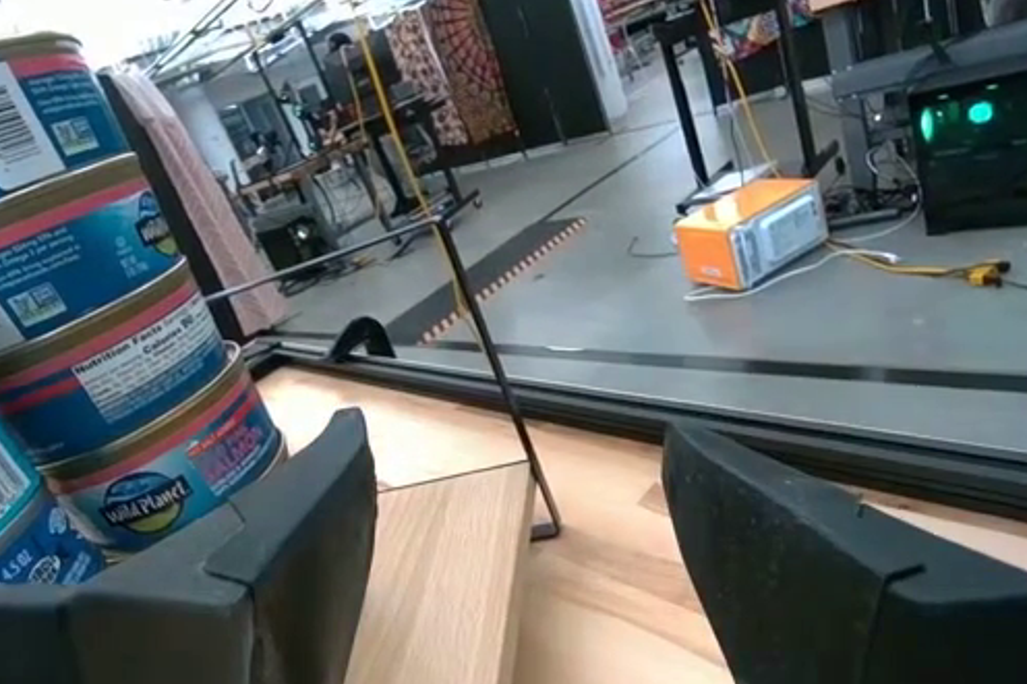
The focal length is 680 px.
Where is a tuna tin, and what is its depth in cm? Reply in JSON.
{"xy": [36, 258], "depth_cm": 20.3}
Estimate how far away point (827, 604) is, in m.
0.066
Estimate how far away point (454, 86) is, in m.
6.350
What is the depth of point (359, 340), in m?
0.714
